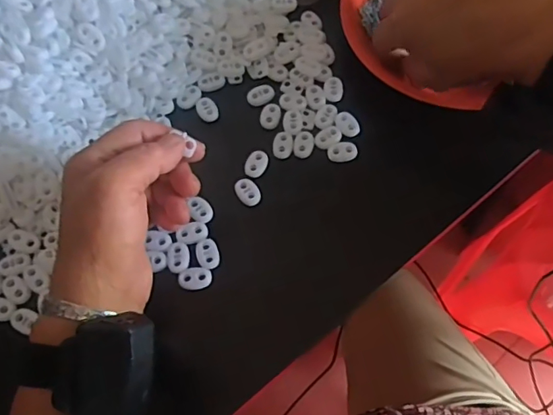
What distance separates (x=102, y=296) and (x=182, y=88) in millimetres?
209

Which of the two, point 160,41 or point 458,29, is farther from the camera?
point 160,41

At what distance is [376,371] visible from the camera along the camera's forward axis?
59.7cm

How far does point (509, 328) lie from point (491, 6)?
0.52m

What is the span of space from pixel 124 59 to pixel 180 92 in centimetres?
4.8

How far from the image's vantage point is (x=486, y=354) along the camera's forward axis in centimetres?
73.3

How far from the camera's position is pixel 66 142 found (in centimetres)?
38.9

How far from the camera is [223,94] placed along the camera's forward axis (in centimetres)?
42.7

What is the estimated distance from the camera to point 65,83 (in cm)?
38.9

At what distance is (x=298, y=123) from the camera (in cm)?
40.4

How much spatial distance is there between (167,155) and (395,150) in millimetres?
262

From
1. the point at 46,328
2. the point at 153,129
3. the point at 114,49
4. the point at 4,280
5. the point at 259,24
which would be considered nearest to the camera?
the point at 46,328

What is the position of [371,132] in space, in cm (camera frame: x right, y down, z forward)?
(9.1, -7.1, 48.5)

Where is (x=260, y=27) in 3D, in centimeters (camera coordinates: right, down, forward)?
(-1.3, -15.2, 43.8)

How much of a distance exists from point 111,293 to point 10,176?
0.521 feet

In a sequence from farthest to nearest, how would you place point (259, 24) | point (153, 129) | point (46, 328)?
point (259, 24), point (153, 129), point (46, 328)

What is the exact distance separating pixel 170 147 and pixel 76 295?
9.8cm

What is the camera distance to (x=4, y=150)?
37.0 cm

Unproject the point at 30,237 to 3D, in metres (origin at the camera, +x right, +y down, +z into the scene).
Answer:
(-0.176, 0.022, 0.370)

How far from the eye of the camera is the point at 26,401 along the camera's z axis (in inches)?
10.06

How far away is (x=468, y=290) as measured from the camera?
2.405 ft

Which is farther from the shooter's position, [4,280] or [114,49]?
[114,49]
